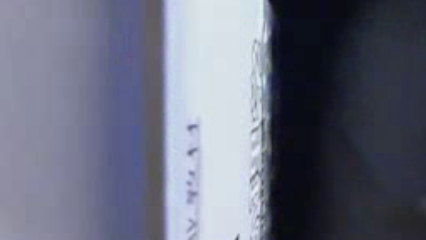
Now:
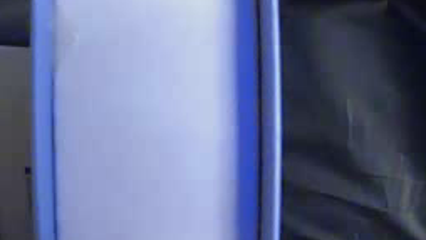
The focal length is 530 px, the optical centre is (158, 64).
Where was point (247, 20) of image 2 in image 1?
moved
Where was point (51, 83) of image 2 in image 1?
moved
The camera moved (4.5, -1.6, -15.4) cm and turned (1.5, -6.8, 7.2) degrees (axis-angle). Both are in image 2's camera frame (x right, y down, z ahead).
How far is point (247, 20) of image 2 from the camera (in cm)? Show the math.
Same point in image 1: it moved, so can't triangulate
Depth ~ 9.7 cm
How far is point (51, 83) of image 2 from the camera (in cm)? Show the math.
Same point in image 1: it moved, so can't triangulate
Depth ~ 9.4 cm
